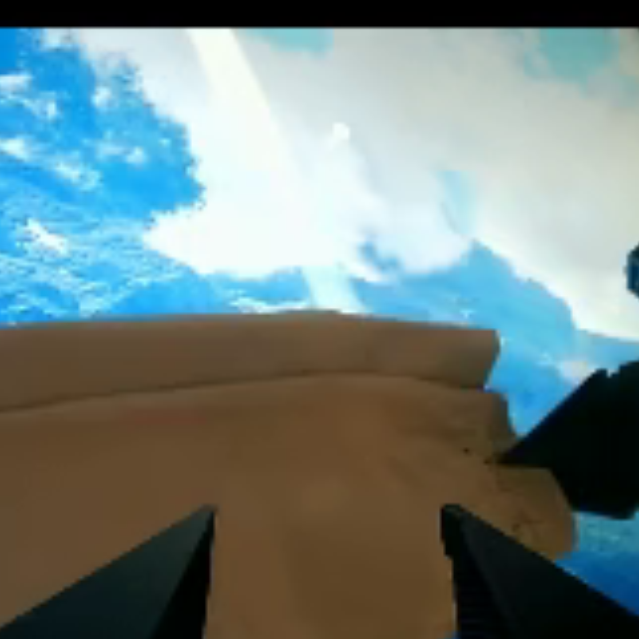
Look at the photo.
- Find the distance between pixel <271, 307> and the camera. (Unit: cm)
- 60.5 centimeters.
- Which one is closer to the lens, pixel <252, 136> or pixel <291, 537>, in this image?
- Pixel <291, 537>.
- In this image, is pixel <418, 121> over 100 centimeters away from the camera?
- No.
